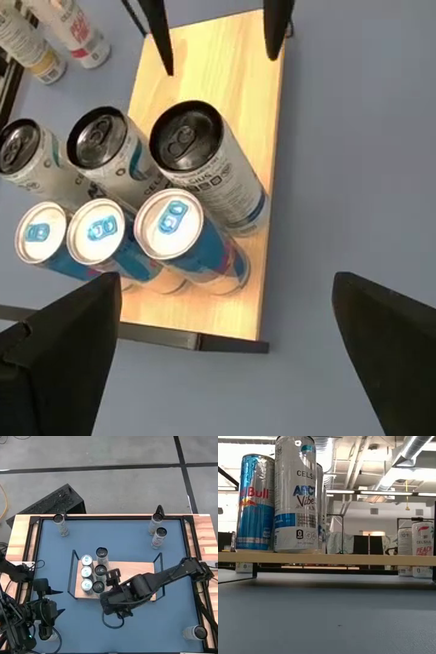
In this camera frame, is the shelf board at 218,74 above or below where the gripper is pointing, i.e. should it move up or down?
up
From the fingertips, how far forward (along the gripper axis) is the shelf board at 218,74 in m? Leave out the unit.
0.392
